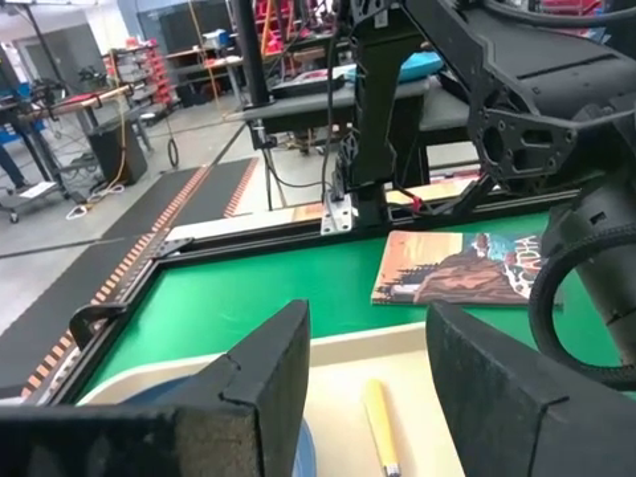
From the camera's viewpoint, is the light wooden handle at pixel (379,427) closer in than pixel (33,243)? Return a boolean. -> True
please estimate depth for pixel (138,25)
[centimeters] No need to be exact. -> 494 cm
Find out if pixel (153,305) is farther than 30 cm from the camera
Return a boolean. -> True
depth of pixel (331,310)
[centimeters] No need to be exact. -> 53 cm
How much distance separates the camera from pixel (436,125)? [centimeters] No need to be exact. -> 95 cm
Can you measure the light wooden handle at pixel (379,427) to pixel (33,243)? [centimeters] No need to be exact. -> 364 cm
